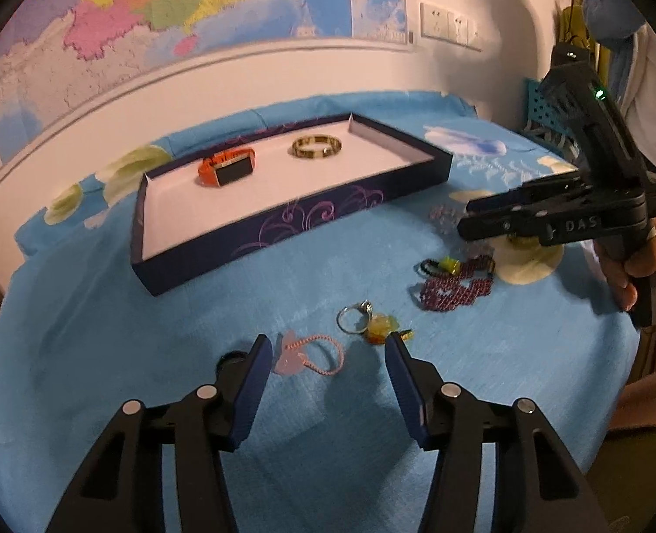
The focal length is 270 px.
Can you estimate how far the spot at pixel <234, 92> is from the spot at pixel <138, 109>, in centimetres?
15.0
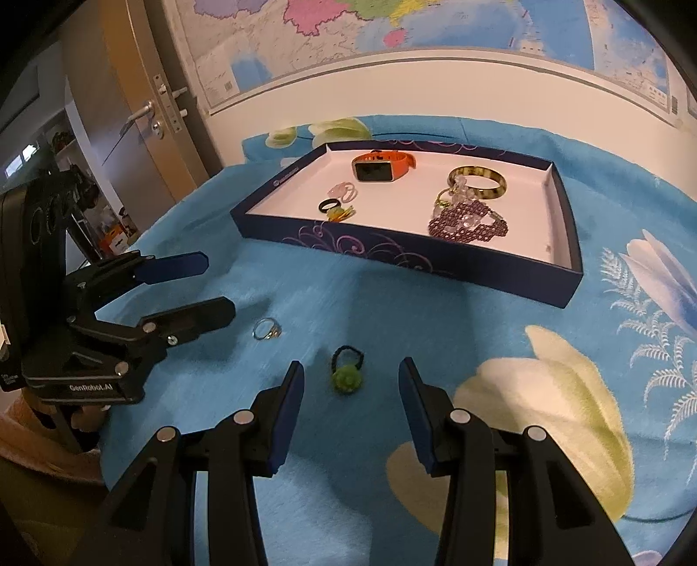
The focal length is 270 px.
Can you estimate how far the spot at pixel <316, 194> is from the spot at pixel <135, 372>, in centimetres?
25.4
